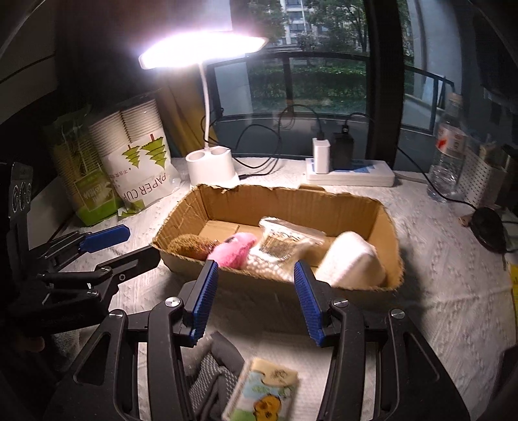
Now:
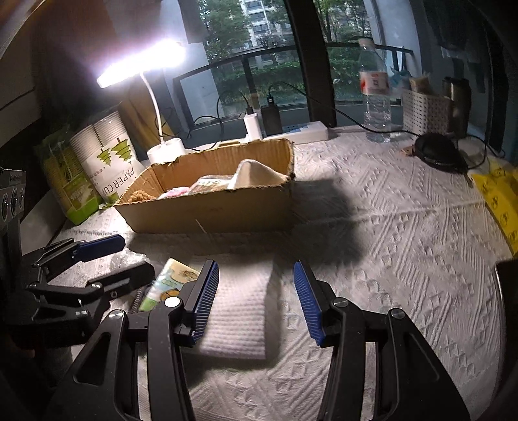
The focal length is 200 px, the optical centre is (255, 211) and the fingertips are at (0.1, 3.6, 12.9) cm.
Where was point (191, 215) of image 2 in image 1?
[272, 290]
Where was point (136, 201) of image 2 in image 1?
[190, 256]
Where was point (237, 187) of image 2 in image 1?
[353, 286]
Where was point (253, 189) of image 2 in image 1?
[370, 291]
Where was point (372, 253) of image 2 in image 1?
[432, 341]
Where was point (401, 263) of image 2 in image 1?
[449, 350]
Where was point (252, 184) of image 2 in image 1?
[369, 285]
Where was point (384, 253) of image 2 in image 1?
[440, 341]
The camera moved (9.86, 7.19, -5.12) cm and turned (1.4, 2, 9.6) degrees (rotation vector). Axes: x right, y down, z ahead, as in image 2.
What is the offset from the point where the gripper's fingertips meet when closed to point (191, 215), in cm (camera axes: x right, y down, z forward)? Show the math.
Same point in image 1: (272, 290)
Lens distortion: small
With the camera's turn undone = (272, 290) rotated by (-1.4, -2, -9.6) degrees = (279, 292)
Shift in x = 279 - 191 = 88 px
Pixels from centre = 279 - 255 = 24 px
Depth = (focal length · move right - pixels from centre · move ahead) / shift = (200 · 9.86 - 24 · (-5.12)) / 88 = (1972 - (-122.88)) / 88 = 2094.88 / 88 = 23.8 cm
Right of the camera ≈ -7.9 cm
Down from the camera ≈ 0.5 cm
Offset = (right, down, depth) - fingertips = (-7.9, 0.5, 23.8) - (0.1, 3.6, 12.9) = (-8.0, -3.1, 10.9) cm
Between the fingers? no
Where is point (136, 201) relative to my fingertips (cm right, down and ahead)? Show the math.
Same point in image 1: (190, 256)
Lens distortion: large, but it mostly cancels out here
With the camera's turn undone = (190, 256) rotated by (-1.4, -2, -9.6) degrees = (191, 273)
Shift in y = 273 - 201 = 72 px
Pixels from centre = 273 - 211 = 62 px
Depth = (focal length · move down - pixels from centre · move ahead) / shift = (200 · 7.19 - 62 · (-5.12)) / 72 = (1438 - (-317.44)) / 72 = 1755.44 / 72 = 24.4 cm
Right of the camera ≈ -16.7 cm
Down from the camera ≈ -1.5 cm
Offset = (right, down, depth) - fingertips = (-16.7, -1.5, 24.4) - (0.1, 3.6, 12.9) = (-16.8, -5.1, 11.5) cm
Between the fingers? no
